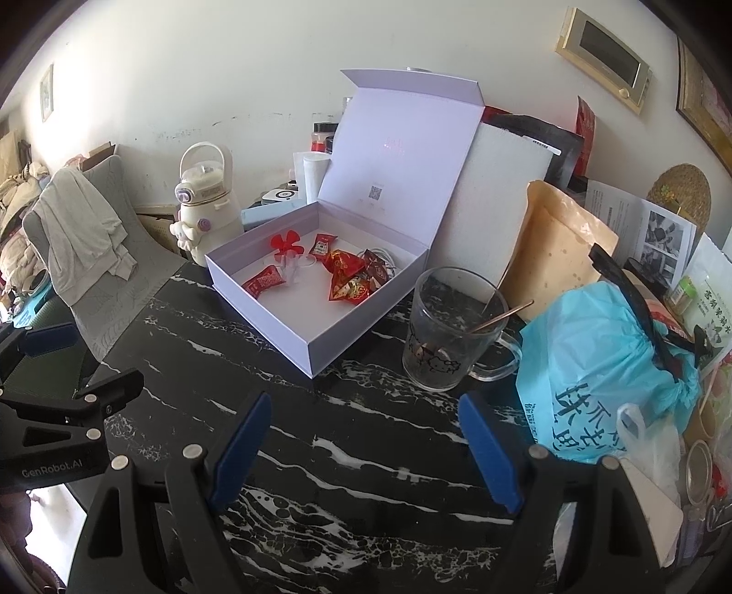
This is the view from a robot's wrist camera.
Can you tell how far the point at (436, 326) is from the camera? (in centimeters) 21.6 cm
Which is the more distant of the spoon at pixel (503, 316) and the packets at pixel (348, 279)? The packets
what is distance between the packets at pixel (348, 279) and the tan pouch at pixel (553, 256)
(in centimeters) 26.6 cm
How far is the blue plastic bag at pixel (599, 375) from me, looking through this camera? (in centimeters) 16.1 cm
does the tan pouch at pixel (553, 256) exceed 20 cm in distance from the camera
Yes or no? Yes
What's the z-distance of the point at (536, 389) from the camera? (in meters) 0.252 m
